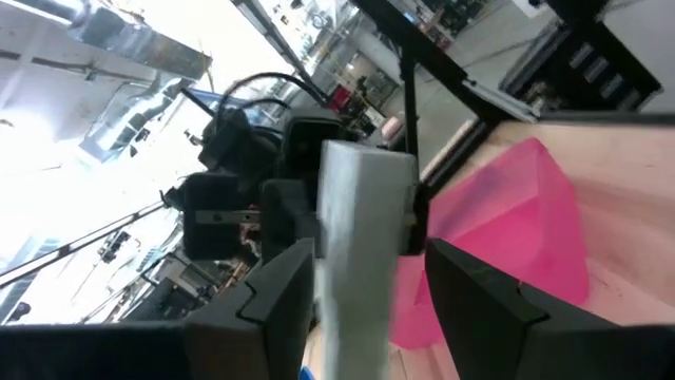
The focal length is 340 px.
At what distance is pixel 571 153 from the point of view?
41.0 centimetres

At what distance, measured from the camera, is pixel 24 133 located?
117.46 inches

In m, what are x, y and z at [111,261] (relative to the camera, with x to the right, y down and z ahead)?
(-2.731, 0.813, 4.035)

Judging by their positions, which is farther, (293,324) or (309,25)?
(309,25)

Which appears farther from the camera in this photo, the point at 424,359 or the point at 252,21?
the point at 252,21

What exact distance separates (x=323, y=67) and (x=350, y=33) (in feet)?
1.754

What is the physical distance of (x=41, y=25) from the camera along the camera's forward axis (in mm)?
2552

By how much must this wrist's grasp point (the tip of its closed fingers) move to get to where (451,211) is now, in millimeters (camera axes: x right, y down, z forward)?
(153, 8, 391)

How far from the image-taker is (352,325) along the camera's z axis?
0.308 feet

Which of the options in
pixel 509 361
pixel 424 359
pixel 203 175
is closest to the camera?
pixel 509 361

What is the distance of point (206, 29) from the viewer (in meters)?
3.680

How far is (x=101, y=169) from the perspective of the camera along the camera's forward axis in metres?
3.777

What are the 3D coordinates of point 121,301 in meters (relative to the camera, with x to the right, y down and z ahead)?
(-2.635, 1.305, 4.080)

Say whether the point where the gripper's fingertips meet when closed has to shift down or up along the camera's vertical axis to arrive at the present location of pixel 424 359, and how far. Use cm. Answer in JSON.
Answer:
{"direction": "down", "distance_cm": 16.8}

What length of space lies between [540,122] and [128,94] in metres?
4.147

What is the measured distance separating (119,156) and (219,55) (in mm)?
1598

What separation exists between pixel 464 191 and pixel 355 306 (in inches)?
16.27

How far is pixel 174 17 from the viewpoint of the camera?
10.638 ft

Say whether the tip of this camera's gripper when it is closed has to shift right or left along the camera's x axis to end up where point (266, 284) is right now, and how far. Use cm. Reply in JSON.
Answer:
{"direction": "left", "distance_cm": 2.6}

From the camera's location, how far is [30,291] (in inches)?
143.19

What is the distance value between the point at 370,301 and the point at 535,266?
217 mm

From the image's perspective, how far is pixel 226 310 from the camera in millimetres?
61

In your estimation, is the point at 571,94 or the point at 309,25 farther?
the point at 309,25

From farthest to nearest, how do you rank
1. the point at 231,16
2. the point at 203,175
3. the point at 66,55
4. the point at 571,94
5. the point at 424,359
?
1. the point at 231,16
2. the point at 66,55
3. the point at 571,94
4. the point at 424,359
5. the point at 203,175

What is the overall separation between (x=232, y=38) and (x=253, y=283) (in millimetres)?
4230

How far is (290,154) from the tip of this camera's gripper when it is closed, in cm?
17.7

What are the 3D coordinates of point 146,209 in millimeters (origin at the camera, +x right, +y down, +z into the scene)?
(-2290, 194, 4001)
